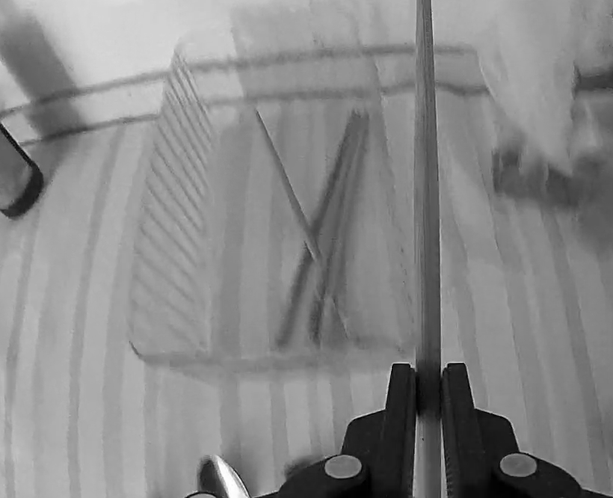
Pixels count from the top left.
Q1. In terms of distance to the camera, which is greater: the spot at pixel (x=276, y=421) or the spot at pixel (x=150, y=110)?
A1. spot at pixel (x=150, y=110)

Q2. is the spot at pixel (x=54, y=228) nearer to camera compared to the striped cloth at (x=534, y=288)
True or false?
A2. false

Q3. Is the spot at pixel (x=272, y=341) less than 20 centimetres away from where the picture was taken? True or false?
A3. false

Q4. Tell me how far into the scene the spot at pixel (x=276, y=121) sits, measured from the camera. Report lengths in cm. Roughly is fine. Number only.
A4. 41

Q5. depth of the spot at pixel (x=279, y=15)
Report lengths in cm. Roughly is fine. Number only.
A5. 35

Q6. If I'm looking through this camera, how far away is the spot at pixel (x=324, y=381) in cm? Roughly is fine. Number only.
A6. 31

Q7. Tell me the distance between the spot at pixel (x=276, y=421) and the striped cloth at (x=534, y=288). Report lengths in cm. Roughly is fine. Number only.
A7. 22

